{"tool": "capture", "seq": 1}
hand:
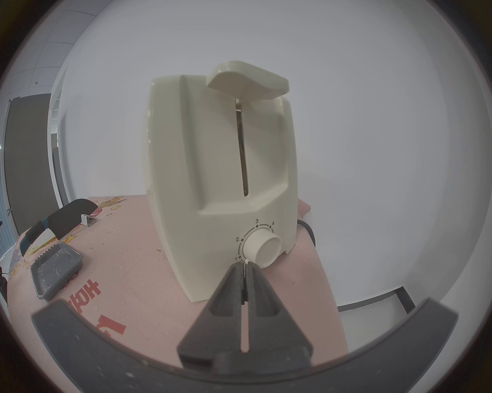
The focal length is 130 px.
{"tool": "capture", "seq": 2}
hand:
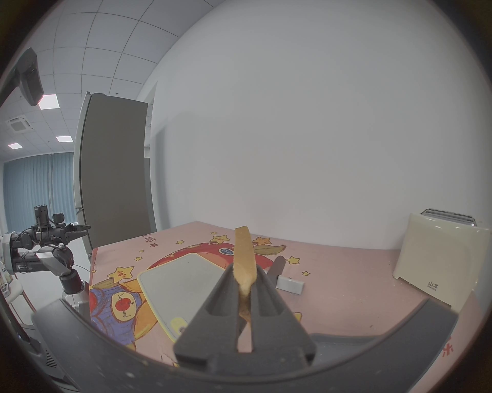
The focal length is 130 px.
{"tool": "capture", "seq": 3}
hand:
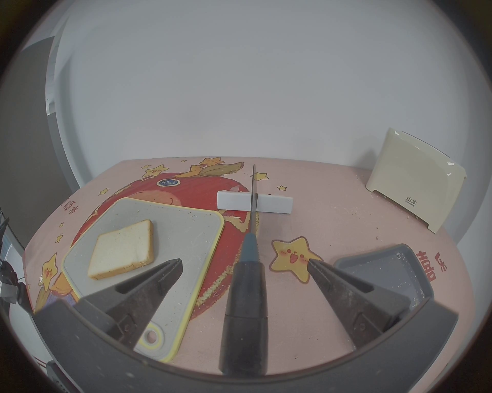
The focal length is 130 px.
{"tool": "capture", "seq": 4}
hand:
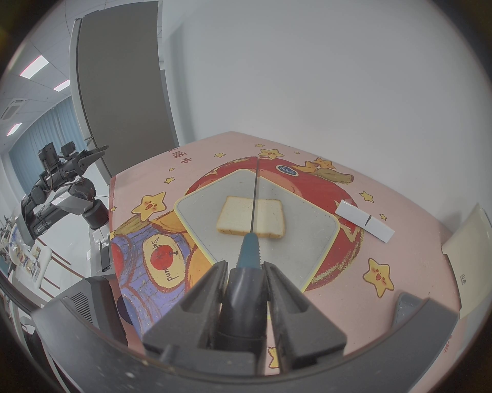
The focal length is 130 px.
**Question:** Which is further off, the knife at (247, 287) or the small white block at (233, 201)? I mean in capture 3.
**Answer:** the small white block

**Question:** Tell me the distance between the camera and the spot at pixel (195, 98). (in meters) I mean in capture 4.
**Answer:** 0.717 m

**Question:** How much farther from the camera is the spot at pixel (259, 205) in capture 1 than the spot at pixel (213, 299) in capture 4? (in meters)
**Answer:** 0.042 m

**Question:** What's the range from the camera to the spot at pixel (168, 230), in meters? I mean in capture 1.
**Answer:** 0.067 m

